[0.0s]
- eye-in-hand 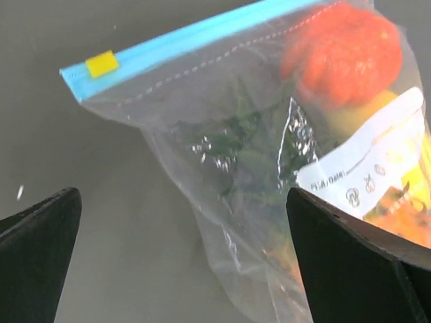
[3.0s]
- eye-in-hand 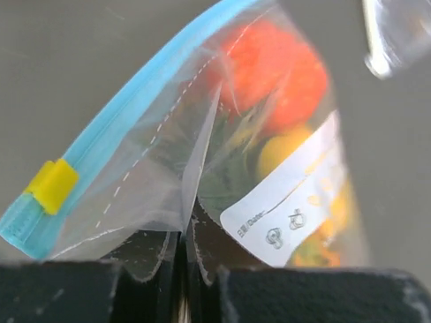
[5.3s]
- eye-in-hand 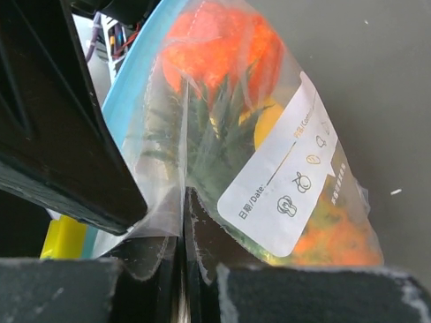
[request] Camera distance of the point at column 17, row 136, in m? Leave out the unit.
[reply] 0.069
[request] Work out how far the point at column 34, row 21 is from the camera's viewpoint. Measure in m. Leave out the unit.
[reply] 0.090
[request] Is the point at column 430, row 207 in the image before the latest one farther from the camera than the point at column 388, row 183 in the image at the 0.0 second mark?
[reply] Yep.
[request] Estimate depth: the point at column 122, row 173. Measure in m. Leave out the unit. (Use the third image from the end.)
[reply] 0.233
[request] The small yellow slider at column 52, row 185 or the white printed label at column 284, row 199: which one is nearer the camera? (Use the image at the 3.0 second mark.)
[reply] small yellow slider
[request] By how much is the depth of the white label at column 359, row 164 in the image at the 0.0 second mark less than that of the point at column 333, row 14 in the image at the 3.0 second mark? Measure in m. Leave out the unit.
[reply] 0.147
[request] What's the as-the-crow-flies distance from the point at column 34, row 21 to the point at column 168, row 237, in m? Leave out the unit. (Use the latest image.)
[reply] 0.070
